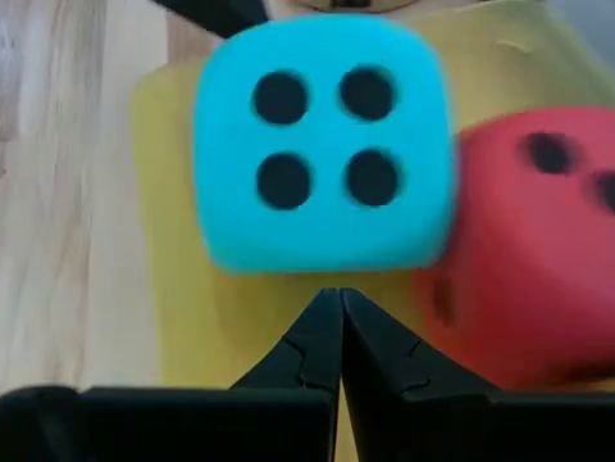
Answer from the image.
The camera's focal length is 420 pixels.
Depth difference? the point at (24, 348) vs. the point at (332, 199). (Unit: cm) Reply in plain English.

Around 5.9 cm deeper.

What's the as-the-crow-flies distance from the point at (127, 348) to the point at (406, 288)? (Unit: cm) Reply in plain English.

Approximately 12.6 cm.

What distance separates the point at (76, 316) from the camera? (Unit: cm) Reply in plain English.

The point at (76, 316) sits about 18.7 cm away.

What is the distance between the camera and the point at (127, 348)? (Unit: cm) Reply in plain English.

It's roughly 17.9 cm from the lens.

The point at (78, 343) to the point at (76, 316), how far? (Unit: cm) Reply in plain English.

It's about 1.3 cm.

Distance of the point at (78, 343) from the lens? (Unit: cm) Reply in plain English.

Depth: 18.1 cm.

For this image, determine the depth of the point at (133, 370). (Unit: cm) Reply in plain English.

It's about 17.5 cm away.

